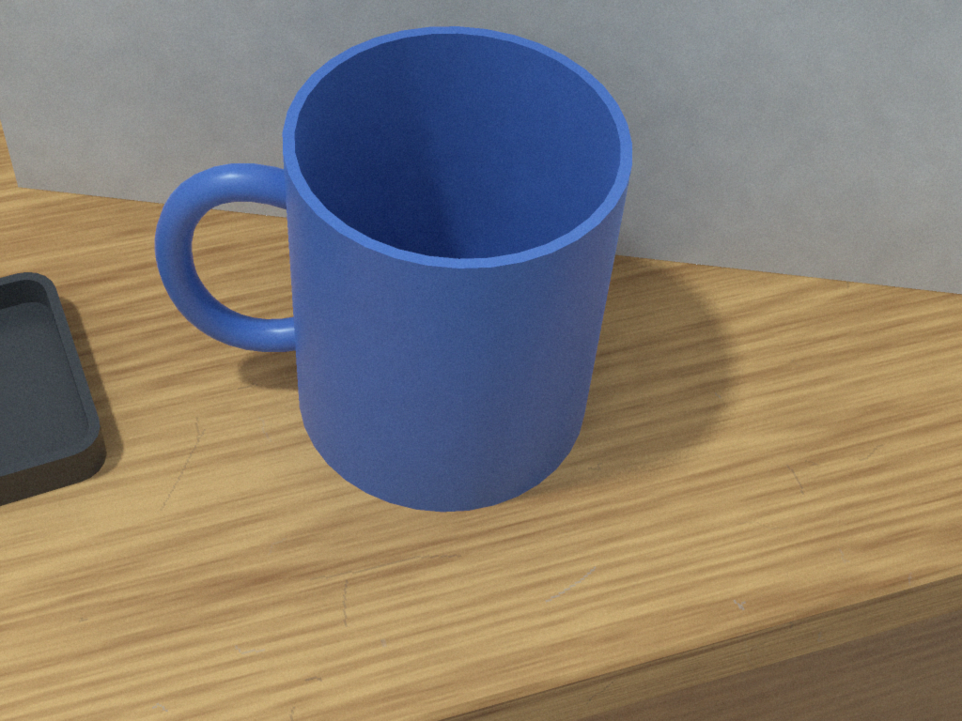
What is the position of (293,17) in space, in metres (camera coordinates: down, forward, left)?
(-0.100, 0.425, 0.054)

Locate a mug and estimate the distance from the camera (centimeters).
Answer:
(416, 330), 35.9 centimeters

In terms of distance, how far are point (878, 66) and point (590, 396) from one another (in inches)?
5.06

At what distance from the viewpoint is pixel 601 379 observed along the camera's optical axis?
455 millimetres

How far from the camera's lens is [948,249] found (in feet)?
1.54

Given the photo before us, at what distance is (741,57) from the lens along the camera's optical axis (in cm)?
42.0

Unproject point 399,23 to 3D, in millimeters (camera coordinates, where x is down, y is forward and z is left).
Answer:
(-97, 423, 23)

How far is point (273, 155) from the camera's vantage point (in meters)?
0.47

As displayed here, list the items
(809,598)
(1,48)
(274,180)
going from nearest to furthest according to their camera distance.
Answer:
(274,180)
(809,598)
(1,48)

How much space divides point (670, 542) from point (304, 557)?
0.342ft

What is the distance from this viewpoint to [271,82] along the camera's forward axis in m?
0.45

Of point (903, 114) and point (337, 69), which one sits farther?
point (903, 114)

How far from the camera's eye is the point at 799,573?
1.365 ft

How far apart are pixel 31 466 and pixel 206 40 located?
0.442 feet

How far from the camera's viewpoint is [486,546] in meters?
0.41

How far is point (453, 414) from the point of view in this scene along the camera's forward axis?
15.15 inches

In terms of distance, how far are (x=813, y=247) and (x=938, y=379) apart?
2.28 inches
